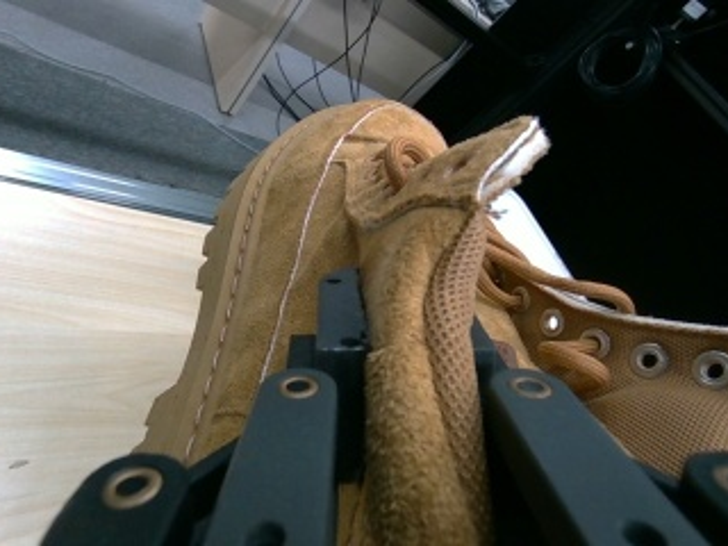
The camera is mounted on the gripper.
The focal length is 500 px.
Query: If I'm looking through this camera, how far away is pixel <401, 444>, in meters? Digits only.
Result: 0.072
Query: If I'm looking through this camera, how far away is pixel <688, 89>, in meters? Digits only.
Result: 1.073
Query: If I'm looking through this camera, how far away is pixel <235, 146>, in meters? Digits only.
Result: 1.637
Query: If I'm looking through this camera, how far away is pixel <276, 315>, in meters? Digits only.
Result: 0.135
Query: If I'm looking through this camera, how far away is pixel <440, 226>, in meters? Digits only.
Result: 0.091
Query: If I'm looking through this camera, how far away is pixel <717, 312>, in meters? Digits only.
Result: 1.072
